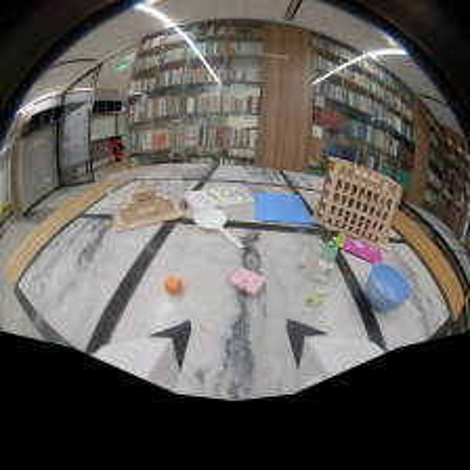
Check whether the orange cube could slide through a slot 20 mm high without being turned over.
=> no
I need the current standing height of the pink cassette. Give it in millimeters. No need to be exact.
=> It's 22 mm tall.
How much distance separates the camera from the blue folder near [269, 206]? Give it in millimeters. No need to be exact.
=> It's roughly 788 mm from the lens.
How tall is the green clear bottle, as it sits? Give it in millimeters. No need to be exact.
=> I'd say 55 mm.
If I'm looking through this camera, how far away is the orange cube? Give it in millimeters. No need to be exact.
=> 350 mm or so.
